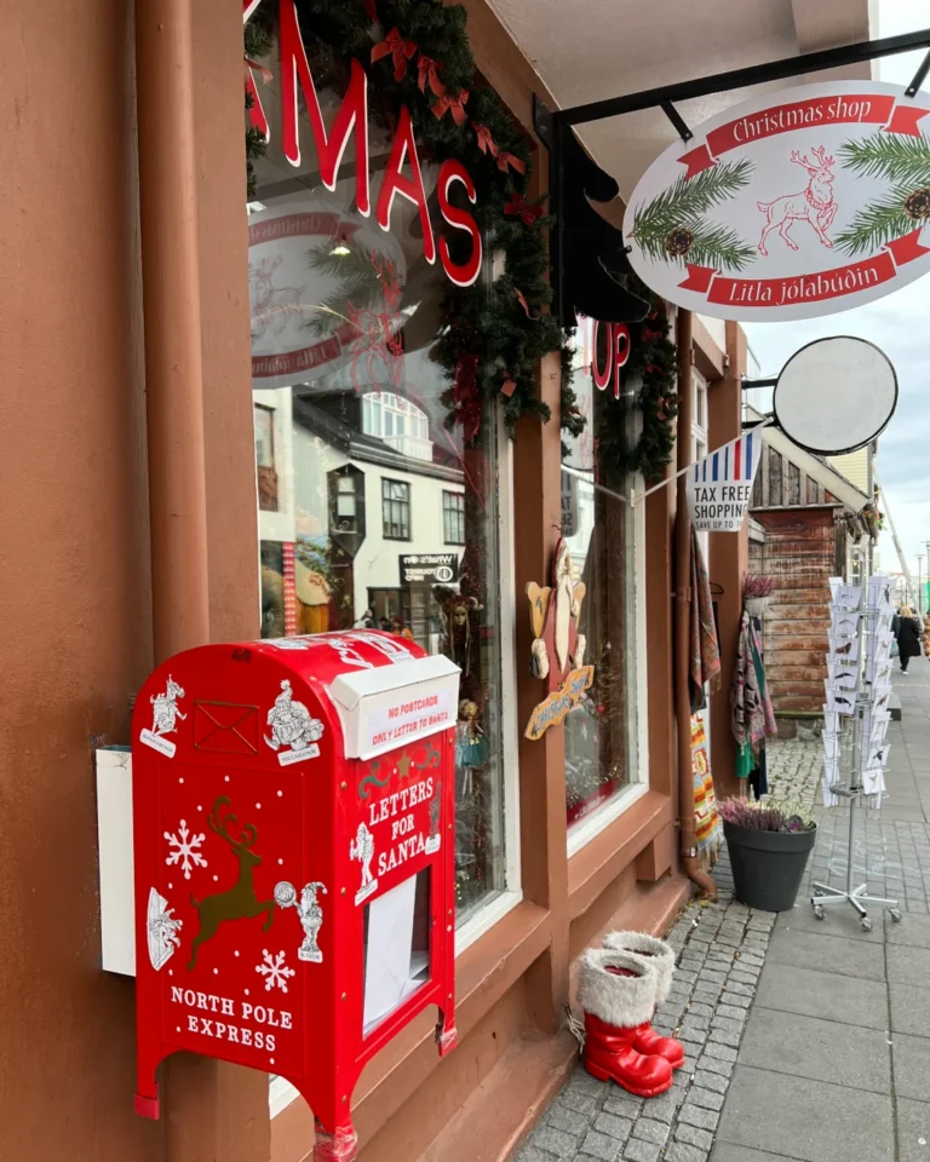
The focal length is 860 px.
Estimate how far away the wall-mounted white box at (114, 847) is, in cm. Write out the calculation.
Edge pixels: (113, 746), (117, 975)
Actual size ≈ 38.6 cm
Size in the image = √((117 − 113)² + (975 − 746)²) = 229 px
Distance = focal length × actual size / size in the image = 860 × 38.6 / 229 = 145.0 cm
